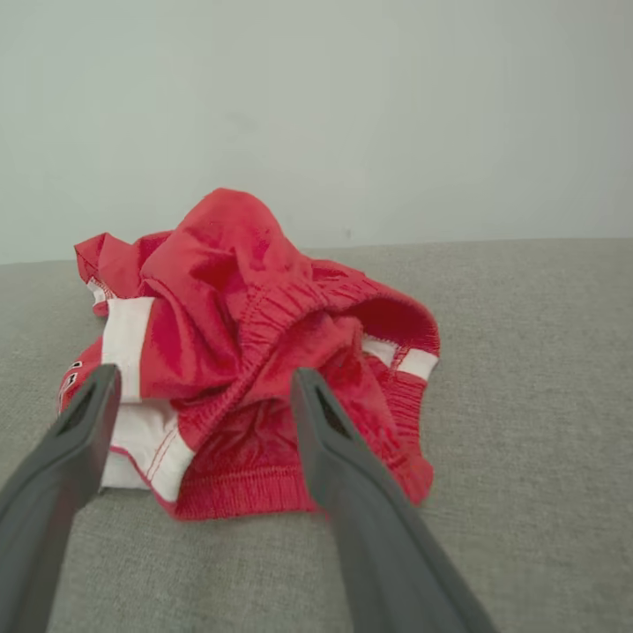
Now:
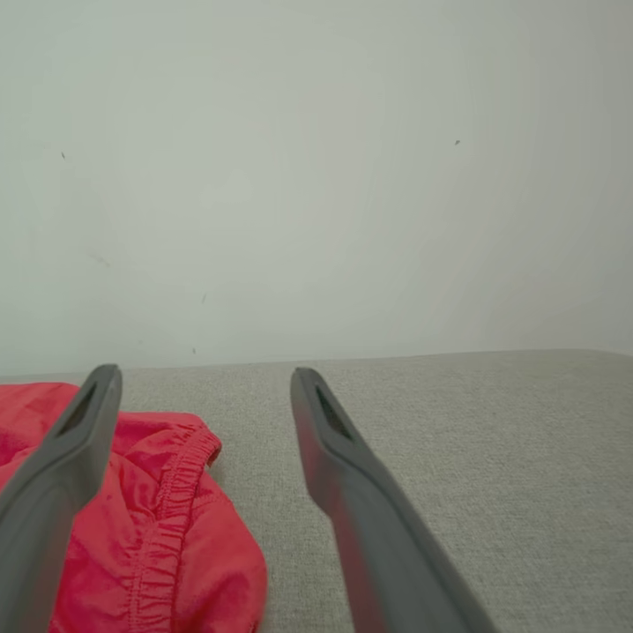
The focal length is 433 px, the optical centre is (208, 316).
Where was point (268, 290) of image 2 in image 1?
[458, 152]
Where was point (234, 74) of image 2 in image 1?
out of view
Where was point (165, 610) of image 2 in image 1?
moved
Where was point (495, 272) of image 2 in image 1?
out of view
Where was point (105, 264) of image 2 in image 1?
[246, 127]
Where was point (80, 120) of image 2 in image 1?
out of view
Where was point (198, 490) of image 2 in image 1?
moved
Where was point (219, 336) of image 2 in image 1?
[383, 215]
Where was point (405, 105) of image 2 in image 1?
out of view
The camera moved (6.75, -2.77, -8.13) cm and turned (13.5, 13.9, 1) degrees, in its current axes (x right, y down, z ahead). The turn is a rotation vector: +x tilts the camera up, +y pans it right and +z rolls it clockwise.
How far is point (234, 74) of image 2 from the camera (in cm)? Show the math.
Same point in image 1: out of view, so can't triangulate
Depth by eye ≈ 57.2 cm
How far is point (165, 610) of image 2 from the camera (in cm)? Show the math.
Same point in image 1: it moved, so can't triangulate
Depth by eye ≈ 16.9 cm
